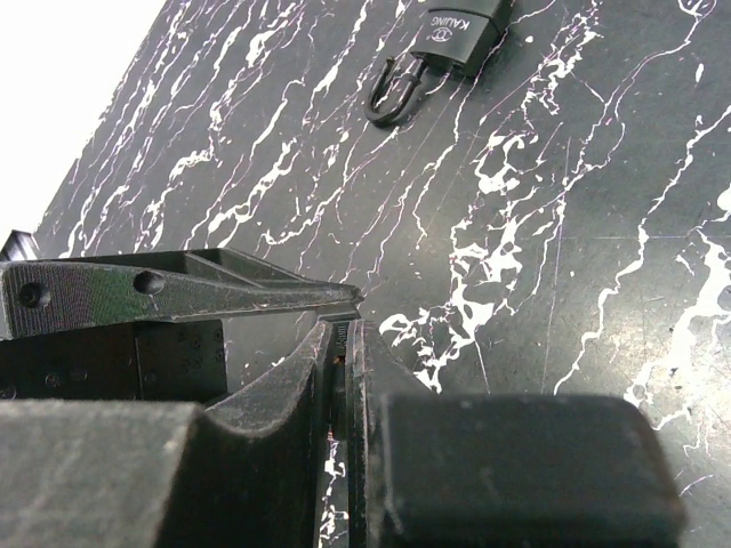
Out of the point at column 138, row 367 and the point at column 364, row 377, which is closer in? point at column 364, row 377
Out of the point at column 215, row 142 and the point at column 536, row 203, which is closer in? point at column 536, row 203
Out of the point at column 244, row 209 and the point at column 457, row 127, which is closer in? point at column 457, row 127
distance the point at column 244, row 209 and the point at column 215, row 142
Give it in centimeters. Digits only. 10.3
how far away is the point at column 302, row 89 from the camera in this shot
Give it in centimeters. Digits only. 40.0
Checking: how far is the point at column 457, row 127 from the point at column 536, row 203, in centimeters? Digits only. 8.1
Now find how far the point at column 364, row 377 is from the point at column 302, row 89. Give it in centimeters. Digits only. 36.5
